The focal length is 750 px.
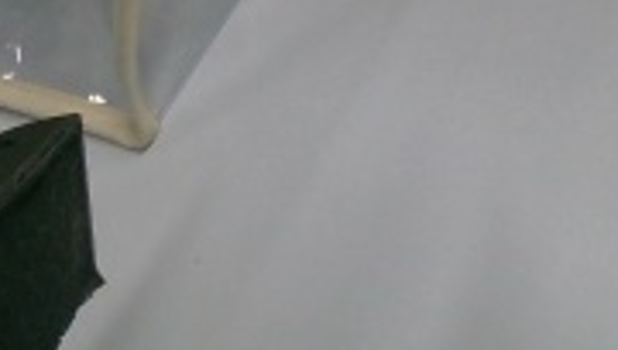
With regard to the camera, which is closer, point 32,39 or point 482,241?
point 482,241

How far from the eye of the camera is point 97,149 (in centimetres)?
25.2

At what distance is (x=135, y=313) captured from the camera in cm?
21.7

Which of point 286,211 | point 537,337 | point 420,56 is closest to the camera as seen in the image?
point 537,337

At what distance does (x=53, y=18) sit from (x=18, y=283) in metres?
0.230

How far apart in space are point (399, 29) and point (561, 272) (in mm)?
111

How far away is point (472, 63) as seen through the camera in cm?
26.9

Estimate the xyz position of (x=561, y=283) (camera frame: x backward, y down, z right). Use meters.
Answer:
(-0.218, 0.031, 0.073)

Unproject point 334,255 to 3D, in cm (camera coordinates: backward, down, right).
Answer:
(-22.6, 2.4, 0.8)

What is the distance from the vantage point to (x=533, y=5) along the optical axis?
0.936ft

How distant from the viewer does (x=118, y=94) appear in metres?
0.264

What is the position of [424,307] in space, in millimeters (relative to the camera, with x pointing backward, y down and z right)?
(-215, 37, 33)

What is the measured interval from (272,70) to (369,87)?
1.40 inches

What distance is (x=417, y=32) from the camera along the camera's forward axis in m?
0.279

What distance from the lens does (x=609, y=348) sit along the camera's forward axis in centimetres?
20.6

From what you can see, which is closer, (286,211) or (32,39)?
(286,211)

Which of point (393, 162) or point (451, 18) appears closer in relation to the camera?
point (393, 162)

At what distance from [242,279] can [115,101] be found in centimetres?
8.5

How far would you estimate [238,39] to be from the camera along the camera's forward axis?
279 mm

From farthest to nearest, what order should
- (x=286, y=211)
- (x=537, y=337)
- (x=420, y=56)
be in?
(x=420, y=56), (x=286, y=211), (x=537, y=337)

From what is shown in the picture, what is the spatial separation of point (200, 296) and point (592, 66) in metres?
0.160

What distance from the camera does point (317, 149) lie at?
9.79 inches

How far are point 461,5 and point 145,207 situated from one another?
0.471 feet
